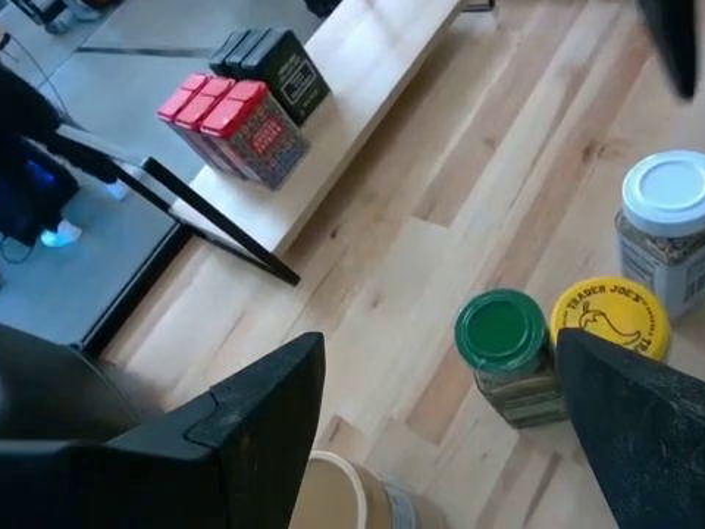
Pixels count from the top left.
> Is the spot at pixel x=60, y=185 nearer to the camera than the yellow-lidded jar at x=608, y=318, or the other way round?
The yellow-lidded jar at x=608, y=318, it seems.
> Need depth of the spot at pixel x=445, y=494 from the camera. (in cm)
That's 29.9 centimeters.
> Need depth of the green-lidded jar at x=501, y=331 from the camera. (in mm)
Depth: 223 millimeters.
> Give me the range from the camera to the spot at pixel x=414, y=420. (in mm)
That's 335 millimeters.
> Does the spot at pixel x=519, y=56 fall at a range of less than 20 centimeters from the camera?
Nope.
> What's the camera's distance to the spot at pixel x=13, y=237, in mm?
Roughly 2852 millimeters.
